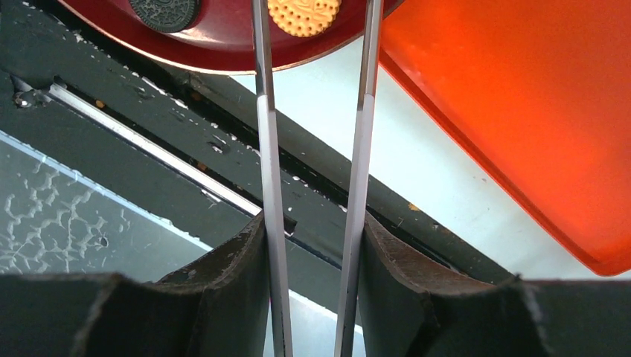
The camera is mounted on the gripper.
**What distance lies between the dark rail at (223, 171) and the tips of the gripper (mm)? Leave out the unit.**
157

